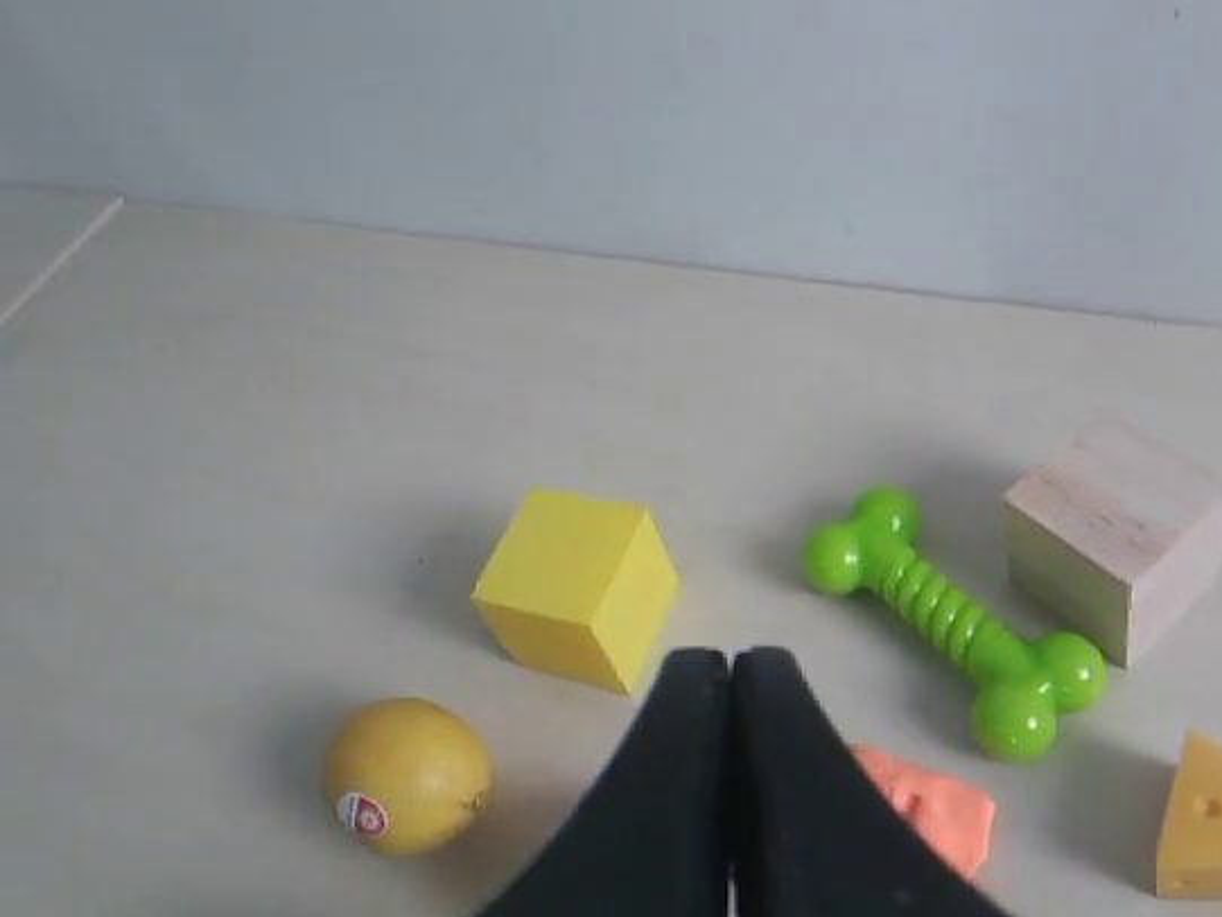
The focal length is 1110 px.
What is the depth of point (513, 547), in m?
0.489
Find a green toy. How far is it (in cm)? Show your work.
Position in the image: (1031, 680)
Endpoints: (852, 520), (1059, 715)
Size in the image = sqrt((1059 - 852)**2 + (715 - 520)**2) = 284 px
Physical size ~ 11.9 cm
Depth = focal length * physical size / size in the image = 1110 * 11.9 / 284 = 46.5 cm
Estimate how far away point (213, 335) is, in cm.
74.2
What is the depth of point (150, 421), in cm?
70.0
